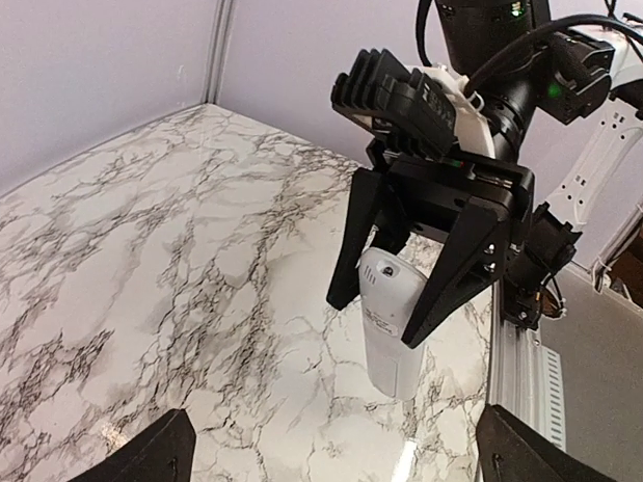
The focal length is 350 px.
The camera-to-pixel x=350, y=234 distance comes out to 8 in.
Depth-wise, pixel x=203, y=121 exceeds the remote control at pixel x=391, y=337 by 20 in.
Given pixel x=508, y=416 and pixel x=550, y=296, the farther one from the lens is pixel x=550, y=296.
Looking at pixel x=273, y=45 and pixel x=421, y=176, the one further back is pixel x=273, y=45.
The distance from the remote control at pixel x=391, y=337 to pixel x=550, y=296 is 20 in.
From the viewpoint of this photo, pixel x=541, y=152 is 23 in away.
